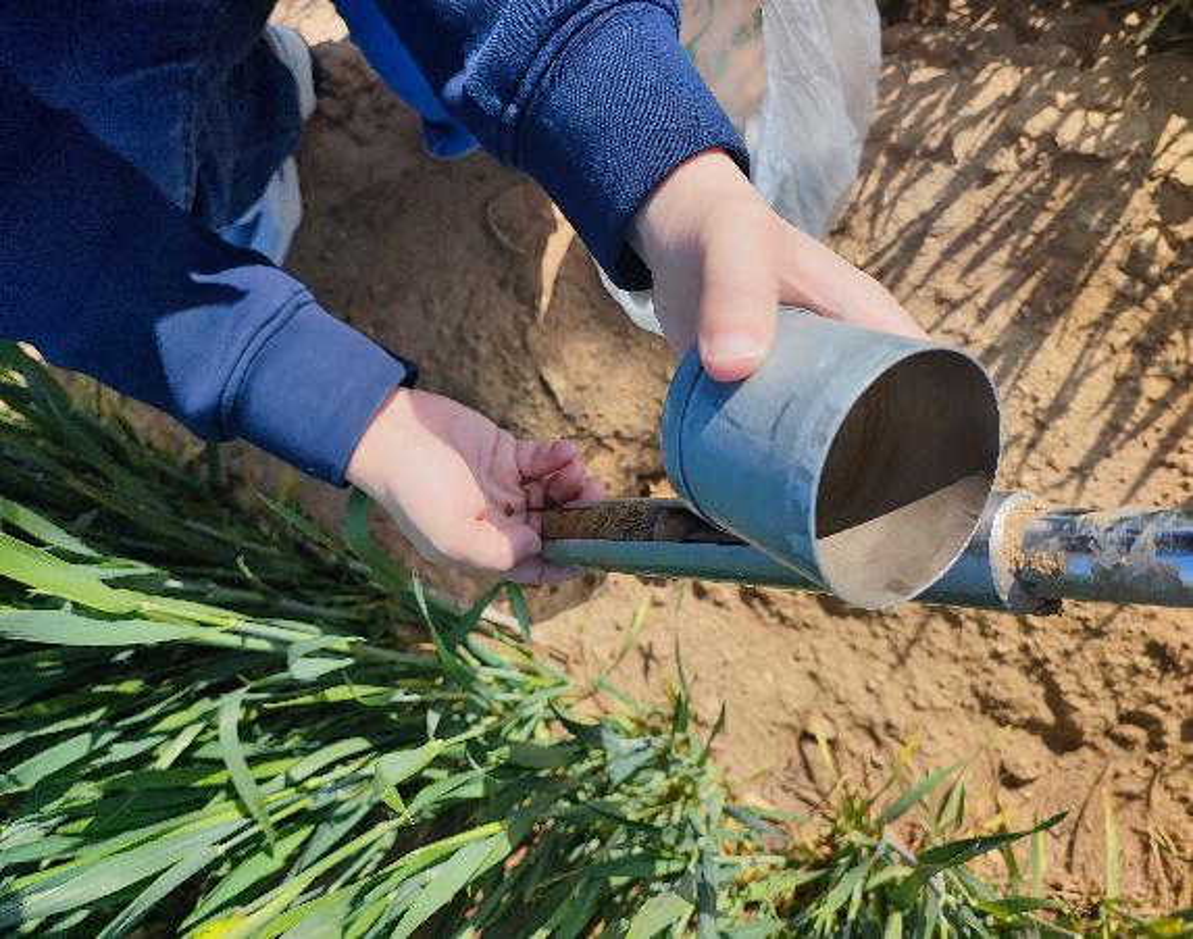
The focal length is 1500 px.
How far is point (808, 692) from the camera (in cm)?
82.5
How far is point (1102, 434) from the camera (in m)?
0.78
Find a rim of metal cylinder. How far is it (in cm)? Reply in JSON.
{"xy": [902, 502], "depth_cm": 48.4}
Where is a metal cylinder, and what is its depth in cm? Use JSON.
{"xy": [842, 457], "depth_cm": 48.6}
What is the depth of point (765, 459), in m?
0.44
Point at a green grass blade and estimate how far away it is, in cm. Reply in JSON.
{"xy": [240, 763], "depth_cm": 59.9}
